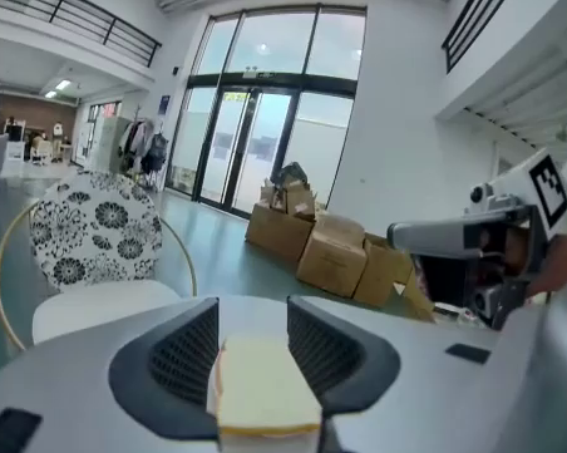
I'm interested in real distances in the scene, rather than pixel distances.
The straight-line distance between point (117, 252) and point (236, 119) is 11 feet.
Of point (90, 157) and point (131, 69), the lower depth value goes to point (131, 69).
The depth of point (236, 119) is 10 feet.
Measured from the camera, the farther of point (210, 128) and point (117, 252) is point (210, 128).
The range from the camera to point (286, 254) is 8 feet.
The actual distance between point (286, 254) and point (77, 251) is close to 7 feet.
Point (90, 157) and point (210, 128) are 11 feet apart.
The scene depth at point (77, 251) is 1 foot.
